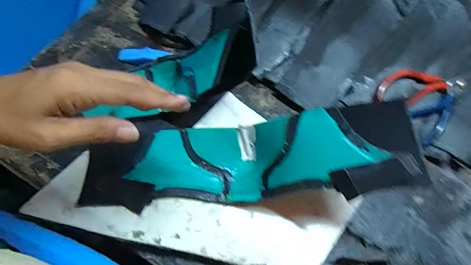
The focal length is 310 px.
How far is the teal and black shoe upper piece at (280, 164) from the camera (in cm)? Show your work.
Endpoints: (87, 168), (419, 144)
Real span ≈ 37.2 cm
Apparent span = sqrt((419 - 87)^2 + (168 - 144)^2) = 333 px
Distance from the camera = focal length * real span / apparent span = 310 * 37.2 / 333 = 34.6 cm
